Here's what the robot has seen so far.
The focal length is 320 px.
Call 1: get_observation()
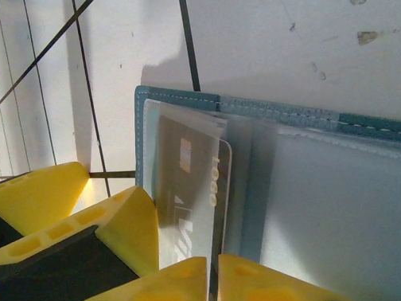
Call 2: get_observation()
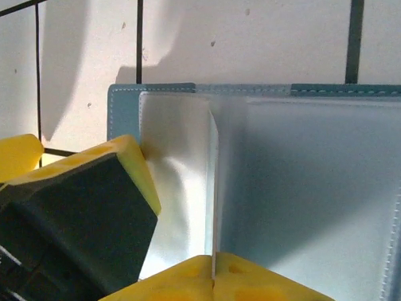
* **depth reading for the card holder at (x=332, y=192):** 105 millimetres
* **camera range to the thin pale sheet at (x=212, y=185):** 134 millimetres
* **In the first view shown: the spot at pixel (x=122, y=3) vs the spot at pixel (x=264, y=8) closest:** the spot at pixel (x=264, y=8)
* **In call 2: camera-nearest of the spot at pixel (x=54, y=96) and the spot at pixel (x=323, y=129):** the spot at pixel (x=323, y=129)
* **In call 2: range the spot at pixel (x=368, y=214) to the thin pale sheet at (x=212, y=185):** 60 millimetres
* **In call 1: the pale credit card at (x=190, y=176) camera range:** 118 millimetres
